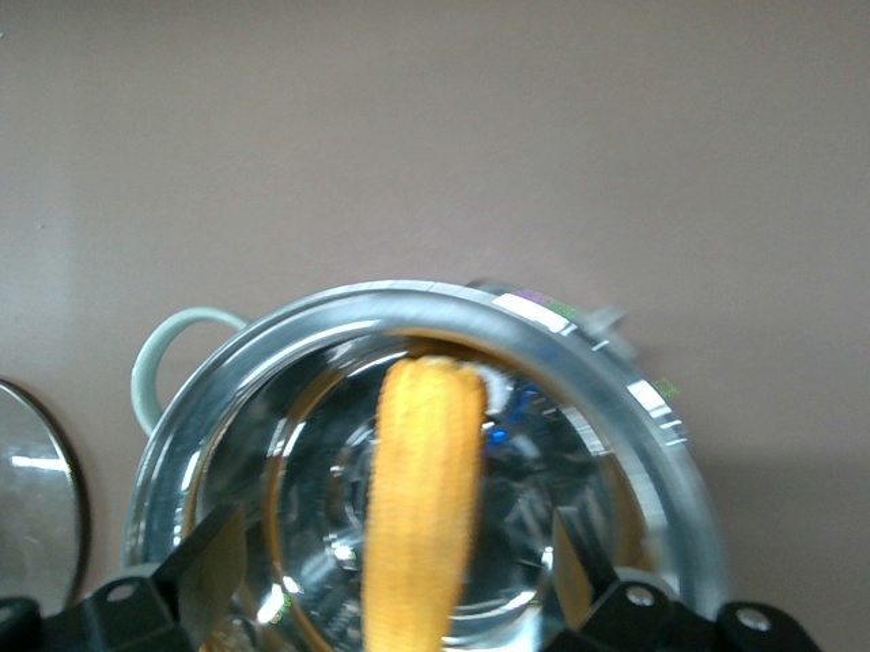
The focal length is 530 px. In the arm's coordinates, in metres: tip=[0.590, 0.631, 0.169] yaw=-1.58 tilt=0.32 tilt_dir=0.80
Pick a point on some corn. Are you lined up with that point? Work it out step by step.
Corn: pixel (427, 465)
Where the gripper would land: (456, 472)
Offset right in the picture ≈ -0.013 m
Offset up in the picture ≈ 0.004 m
Picture right, in the arm's axes = (cos(yaw), sin(yaw)) = (cos(-1.58), sin(-1.58)) = (-0.009, -1.000)
Picture up, in the arm's axes = (-sin(yaw), cos(yaw)) = (1.000, -0.009)
Move = offset right × picture right + offset up × picture up = -0.013 × (-0.009, -1.000) + 0.004 × (1.000, -0.009) = (0.004, 0.013) m
New position = tip + move = (0.590, 0.631) + (0.004, 0.013) = (0.594, 0.644) m
Length of the move = √(0.004² + 0.013²) = 0.014 m
Lined up (within 0.02 m)? 0.014 < 0.02, so yes
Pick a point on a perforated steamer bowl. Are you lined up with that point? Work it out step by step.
Perforated steamer bowl: pixel (267, 431)
Where the gripper would land: (456, 472)
Offset right in the picture ≈ -0.088 m
Offset up in the picture ≈ 0.021 m
Picture right, in the arm's axes = (cos(yaw), sin(yaw)) = (cos(-1.58), sin(-1.58)) = (-0.009, -1.000)
Picture up, in the arm's axes = (-sin(yaw), cos(yaw)) = (1.000, -0.009)
Move = offset right × picture right + offset up × picture up = -0.088 × (-0.009, -1.000) + 0.021 × (1.000, -0.009) = (0.022, 0.088) m
New position = tip + move = (0.590, 0.631) + (0.022, 0.088) = (0.612, 0.719) m
Length of the move = √(0.022² + 0.088²) = 0.091 m
Lined up (within 0.02 m)? 0.091 ≥ 0.02, so no
